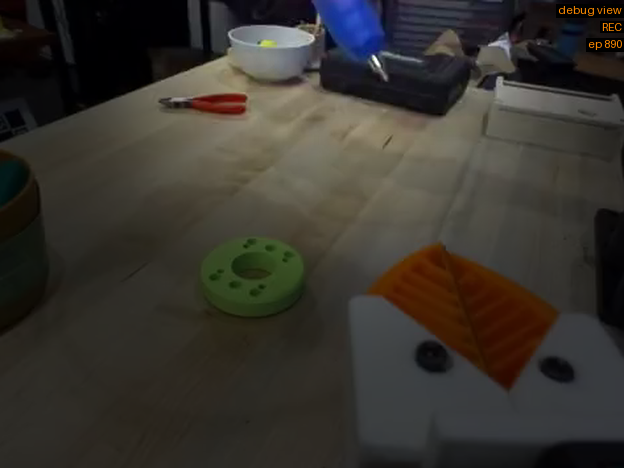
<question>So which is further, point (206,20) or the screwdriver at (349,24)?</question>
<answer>Point (206,20) is the more distant one.</answer>
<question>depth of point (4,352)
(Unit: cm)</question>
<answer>It's roughly 34.9 cm from the lens.</answer>
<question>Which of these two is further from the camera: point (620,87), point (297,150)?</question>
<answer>It would be point (620,87).</answer>
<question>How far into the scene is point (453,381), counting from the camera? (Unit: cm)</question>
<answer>About 10.4 cm from the camera.</answer>
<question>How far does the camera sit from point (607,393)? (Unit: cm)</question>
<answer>10.1 cm or so.</answer>
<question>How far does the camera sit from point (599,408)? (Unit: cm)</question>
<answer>9.7 cm from the camera.</answer>
